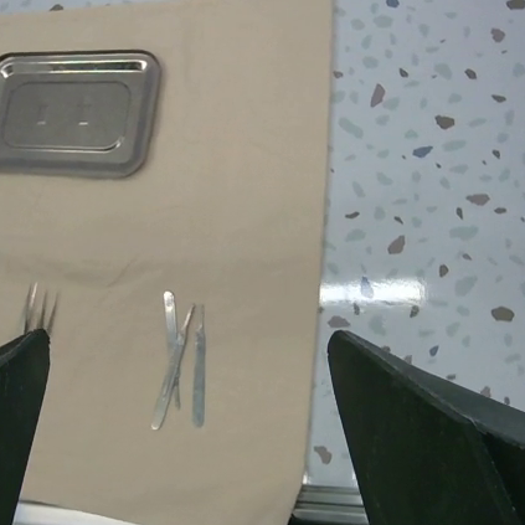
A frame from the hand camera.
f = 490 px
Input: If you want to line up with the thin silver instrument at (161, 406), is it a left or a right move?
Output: left
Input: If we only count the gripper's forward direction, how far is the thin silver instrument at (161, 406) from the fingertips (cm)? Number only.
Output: 14.6
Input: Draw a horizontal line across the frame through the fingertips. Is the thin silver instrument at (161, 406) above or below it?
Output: below
